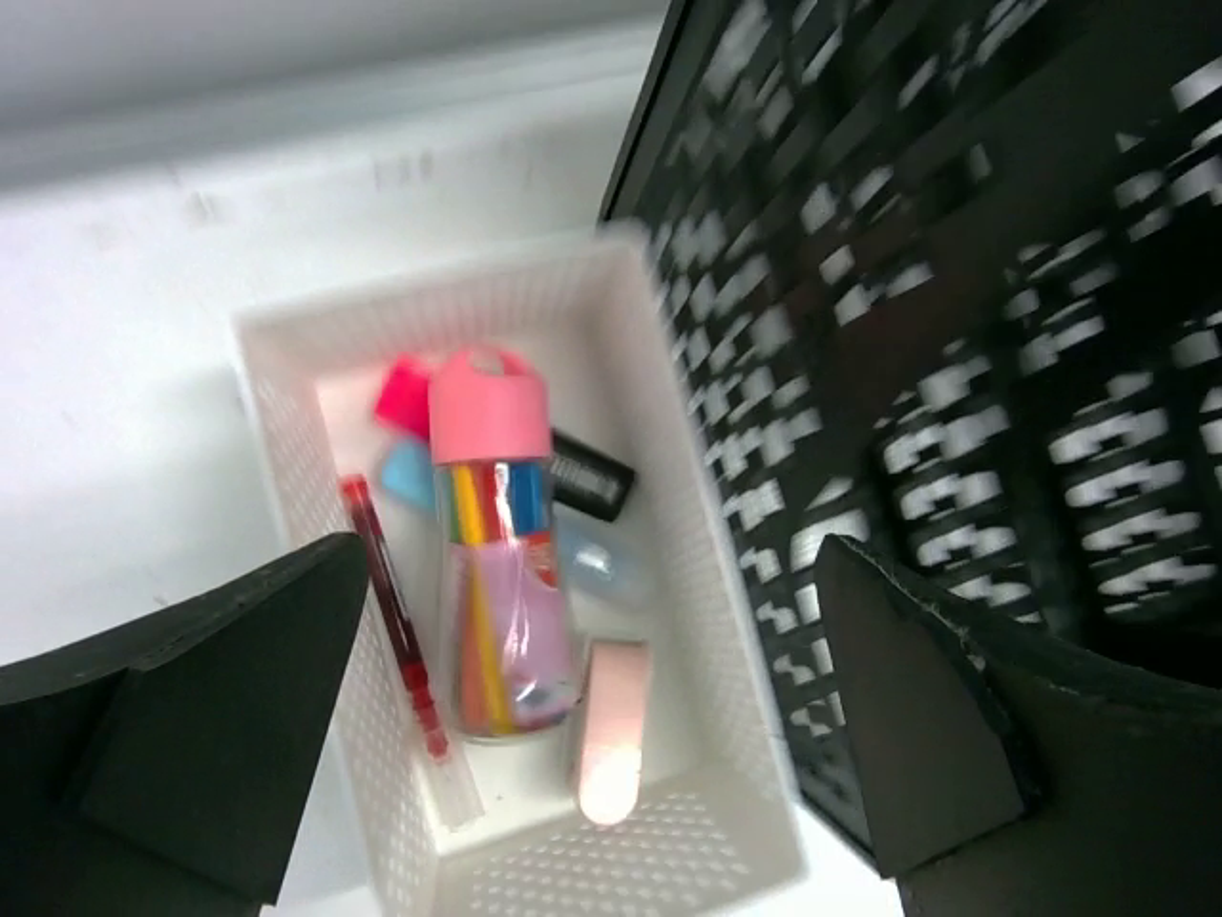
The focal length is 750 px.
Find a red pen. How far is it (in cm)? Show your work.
Pixel: (392, 619)
Edge pixels: (350, 476), (441, 758)
Size in the image = sqrt((441 - 350)**2 + (758 - 476)**2) = 296 px
True size ~ 11.7 cm
Depth = focal length * true size / size in the image = 750 * 11.7 / 296 = 29.6 cm
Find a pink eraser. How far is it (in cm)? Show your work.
Pixel: (611, 755)
Edge pixels: (604, 824), (622, 642)
Size in the image = sqrt((622 - 604)**2 + (824 - 642)**2) = 183 px
True size ~ 6.4 cm
Depth = focal length * true size / size in the image = 750 * 6.4 / 183 = 26.2 cm
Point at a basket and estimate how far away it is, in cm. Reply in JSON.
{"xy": [308, 480], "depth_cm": 25.6}
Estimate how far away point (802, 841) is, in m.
0.24
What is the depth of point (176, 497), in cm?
28.9
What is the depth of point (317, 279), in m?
0.30
